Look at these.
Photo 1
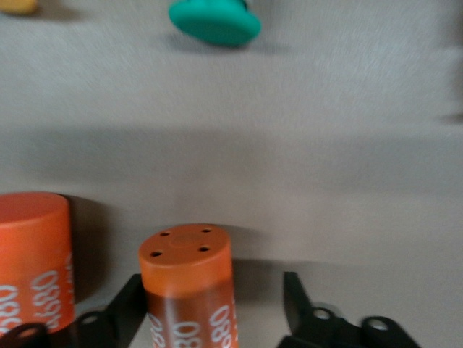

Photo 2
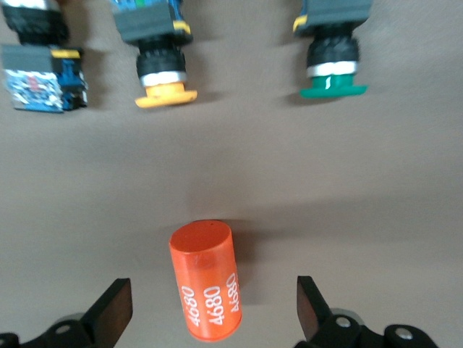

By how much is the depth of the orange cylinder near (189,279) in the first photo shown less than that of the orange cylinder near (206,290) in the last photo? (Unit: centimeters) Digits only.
7.6

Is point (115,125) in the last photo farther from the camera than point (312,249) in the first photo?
Yes

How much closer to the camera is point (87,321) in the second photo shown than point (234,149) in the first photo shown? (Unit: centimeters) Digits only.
3.6

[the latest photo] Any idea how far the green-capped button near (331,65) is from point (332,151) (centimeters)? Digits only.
6.3

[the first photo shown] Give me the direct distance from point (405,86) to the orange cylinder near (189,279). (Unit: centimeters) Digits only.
13.7

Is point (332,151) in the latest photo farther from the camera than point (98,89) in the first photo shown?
Yes

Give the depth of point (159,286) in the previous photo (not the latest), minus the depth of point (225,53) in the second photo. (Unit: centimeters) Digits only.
-6.1

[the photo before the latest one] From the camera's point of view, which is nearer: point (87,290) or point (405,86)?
point (405,86)

